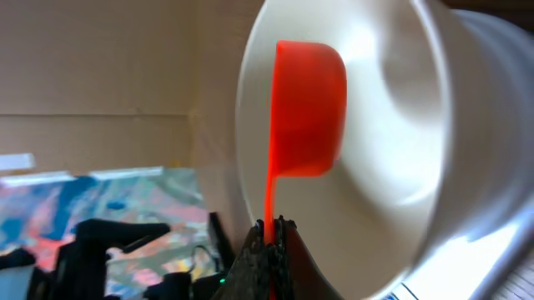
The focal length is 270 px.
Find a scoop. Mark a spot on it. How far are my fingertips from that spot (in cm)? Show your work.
Where the fingertips would meet: at (263, 247), depth: about 9.5 cm
Scoop: at (309, 101), depth: about 9.8 cm
Forward = object depth - fingertip depth = 9.8 - 9.5 = 0.3 cm
Right of the fingertips: about 1.6 cm
Down from the fingertips: about -5.2 cm
Total distance = sqrt(forward^2 + right^2 + down^2) = sqrt(0.3^2 + 1.6^2 + (-5.2)^2) = 5.4 cm
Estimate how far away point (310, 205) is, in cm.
20.0
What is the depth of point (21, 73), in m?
0.70
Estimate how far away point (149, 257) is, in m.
1.09
